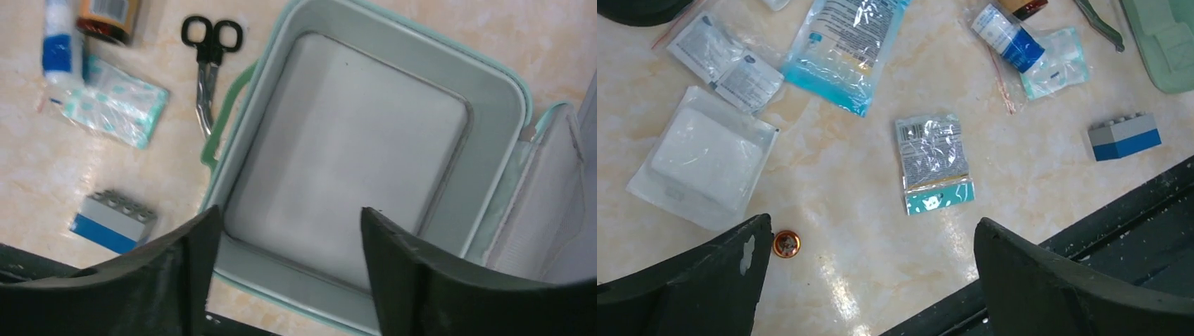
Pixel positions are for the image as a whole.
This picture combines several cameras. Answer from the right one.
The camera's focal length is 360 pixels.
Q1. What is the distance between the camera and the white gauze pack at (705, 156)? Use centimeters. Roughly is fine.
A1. approx. 32 centimeters

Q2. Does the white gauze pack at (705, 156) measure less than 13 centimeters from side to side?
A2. yep

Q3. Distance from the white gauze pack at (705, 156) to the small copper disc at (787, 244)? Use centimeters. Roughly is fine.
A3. approx. 11 centimeters

